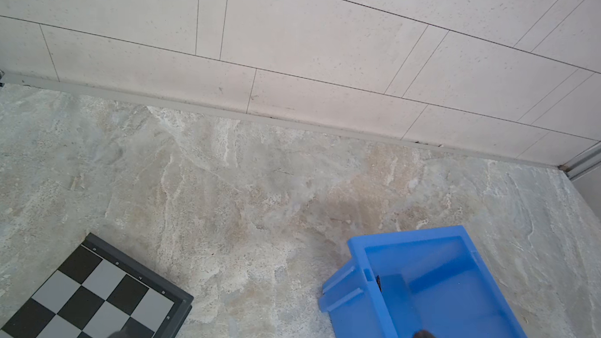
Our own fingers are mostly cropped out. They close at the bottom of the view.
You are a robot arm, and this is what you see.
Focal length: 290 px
[INFO] camera depth of the blue bin at (437, 294): 35.2 centimeters
[INFO] the blue bin at (437, 294) lateral position vs fingertips: Right 19.7 centimeters
